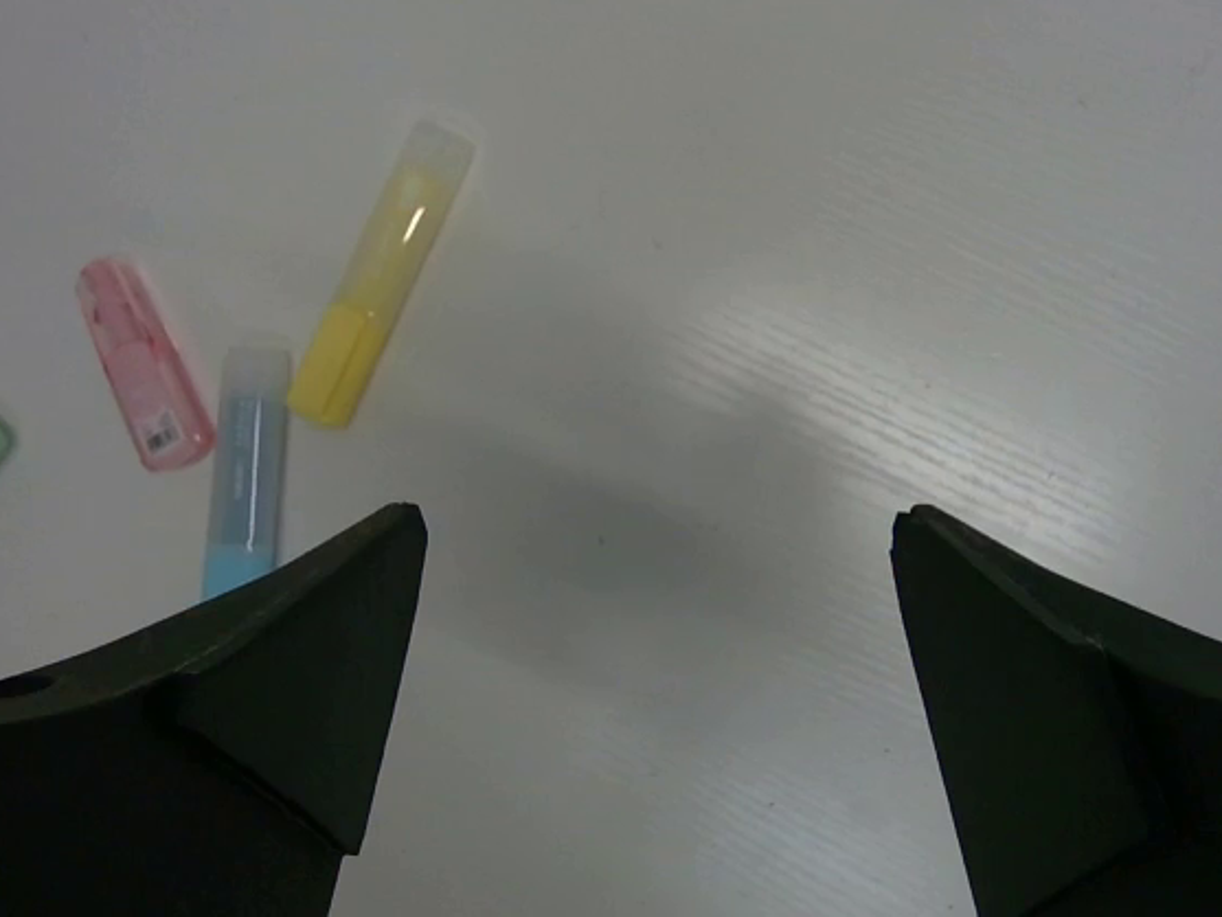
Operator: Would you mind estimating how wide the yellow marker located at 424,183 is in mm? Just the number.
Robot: 23
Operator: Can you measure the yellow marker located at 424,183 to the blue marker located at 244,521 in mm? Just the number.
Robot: 139
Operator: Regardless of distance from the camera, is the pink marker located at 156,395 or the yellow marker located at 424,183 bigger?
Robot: yellow marker
